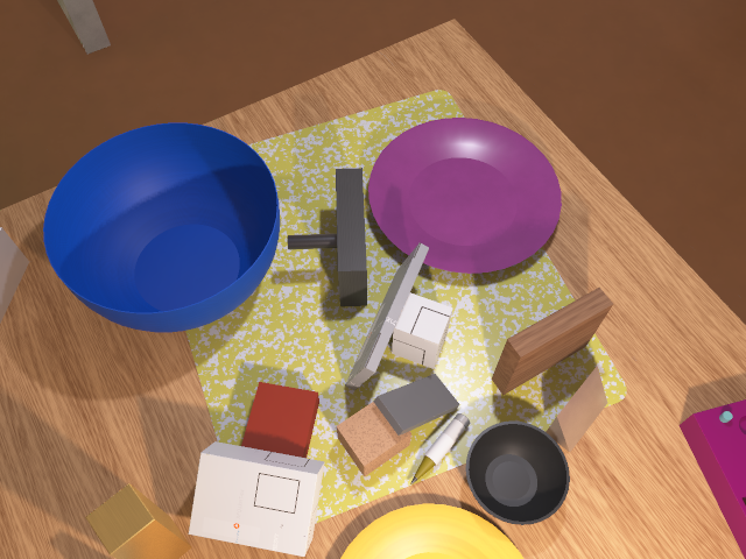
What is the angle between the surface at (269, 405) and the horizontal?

Approximately 0°

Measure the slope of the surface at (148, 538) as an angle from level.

Approximately 90°

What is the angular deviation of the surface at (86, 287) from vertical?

Approximately 27°

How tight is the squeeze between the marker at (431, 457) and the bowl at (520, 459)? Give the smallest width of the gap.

Approximately 25 millimeters

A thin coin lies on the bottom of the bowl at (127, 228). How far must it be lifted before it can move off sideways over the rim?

Approximately 119 millimeters

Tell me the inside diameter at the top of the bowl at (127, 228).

Approximately 243 millimeters

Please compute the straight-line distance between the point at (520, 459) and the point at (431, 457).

Approximately 94 millimeters

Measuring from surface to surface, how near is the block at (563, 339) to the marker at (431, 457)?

Approximately 52 millimeters

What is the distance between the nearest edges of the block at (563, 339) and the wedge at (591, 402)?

Approximately 35 millimeters

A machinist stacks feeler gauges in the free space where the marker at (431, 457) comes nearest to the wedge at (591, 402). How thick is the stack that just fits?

Approximately 81 millimeters

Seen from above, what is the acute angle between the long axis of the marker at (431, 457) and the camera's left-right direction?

Approximately 50°

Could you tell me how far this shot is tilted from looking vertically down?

Approximately 30°

